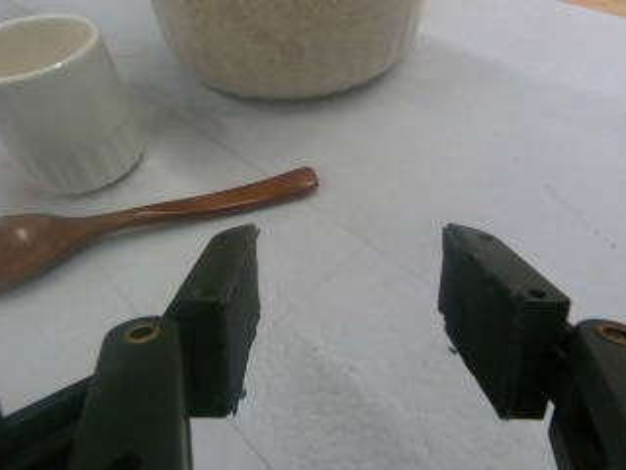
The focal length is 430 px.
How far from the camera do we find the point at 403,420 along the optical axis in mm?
144

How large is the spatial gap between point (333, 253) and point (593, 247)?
114 mm

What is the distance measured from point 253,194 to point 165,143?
0.075 metres

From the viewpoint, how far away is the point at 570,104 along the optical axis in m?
0.252

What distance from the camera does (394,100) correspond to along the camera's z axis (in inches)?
10.35

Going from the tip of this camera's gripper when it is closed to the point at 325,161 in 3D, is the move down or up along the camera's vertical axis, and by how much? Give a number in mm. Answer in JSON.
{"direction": "up", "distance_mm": 46}

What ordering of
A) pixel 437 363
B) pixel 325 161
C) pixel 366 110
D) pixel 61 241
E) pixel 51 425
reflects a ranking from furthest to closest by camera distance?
pixel 366 110 → pixel 325 161 → pixel 61 241 → pixel 437 363 → pixel 51 425

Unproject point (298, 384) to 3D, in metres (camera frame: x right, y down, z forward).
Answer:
(-0.005, 0.054, 0.154)

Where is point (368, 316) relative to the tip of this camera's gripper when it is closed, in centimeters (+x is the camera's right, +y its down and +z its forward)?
(1.4, 2.6, 5.7)

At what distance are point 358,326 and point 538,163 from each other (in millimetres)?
135

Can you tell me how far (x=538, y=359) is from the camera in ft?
0.232

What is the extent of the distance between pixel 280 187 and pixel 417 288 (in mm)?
82

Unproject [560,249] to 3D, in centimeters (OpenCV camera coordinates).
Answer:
(10.9, 0.6, 18.6)

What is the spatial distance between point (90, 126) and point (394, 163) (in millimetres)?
150

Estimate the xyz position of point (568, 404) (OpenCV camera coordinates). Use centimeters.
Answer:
(4.0, 2.6, 6.6)

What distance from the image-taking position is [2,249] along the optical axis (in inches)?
7.27

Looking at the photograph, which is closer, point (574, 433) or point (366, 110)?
point (574, 433)

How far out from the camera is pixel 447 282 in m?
0.095

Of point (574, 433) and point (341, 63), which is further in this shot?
point (341, 63)

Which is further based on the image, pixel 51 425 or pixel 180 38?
pixel 180 38

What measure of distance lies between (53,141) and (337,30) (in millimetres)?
146

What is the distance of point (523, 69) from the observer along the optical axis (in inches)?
11.01

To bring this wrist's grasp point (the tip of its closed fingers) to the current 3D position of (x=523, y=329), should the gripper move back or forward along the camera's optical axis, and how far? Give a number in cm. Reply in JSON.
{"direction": "back", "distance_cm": 4.3}

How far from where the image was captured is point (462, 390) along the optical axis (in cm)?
14.9

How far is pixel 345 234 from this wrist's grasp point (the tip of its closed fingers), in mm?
86

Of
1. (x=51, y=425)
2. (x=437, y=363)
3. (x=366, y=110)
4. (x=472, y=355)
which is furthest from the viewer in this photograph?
(x=366, y=110)

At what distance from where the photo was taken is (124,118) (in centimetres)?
21.3
